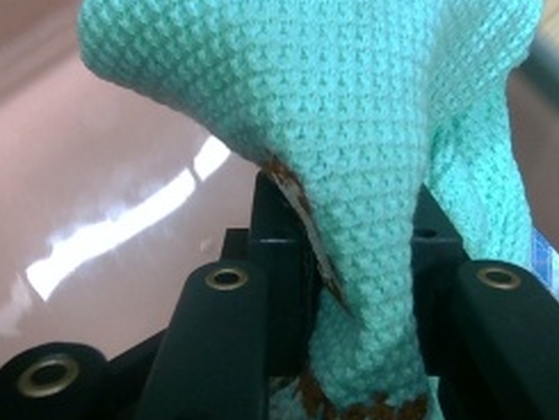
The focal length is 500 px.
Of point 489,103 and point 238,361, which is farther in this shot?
point 489,103

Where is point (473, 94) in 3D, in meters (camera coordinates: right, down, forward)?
(0.043, -0.025, 0.108)

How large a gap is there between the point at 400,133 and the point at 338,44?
17 mm

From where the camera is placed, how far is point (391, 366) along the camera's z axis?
7.9cm

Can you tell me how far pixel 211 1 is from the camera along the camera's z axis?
7.8cm

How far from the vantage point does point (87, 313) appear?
19.4 centimetres

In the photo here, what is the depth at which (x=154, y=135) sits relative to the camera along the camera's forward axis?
0.213 m

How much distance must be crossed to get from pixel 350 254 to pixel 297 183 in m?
0.014

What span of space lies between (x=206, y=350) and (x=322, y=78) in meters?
0.044

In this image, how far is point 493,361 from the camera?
0.061 metres

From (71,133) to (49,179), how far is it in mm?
22

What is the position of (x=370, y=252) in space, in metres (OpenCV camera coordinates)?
(0.014, 0.007, 0.077)

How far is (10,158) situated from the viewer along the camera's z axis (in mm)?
209

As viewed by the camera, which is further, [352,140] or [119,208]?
[119,208]

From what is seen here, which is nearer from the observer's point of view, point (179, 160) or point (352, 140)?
point (352, 140)

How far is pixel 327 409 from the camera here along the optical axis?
0.263 ft

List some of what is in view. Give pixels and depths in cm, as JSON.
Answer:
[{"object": "cloth", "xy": [350, 142], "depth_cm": 7.7}]

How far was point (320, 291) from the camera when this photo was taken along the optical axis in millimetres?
88
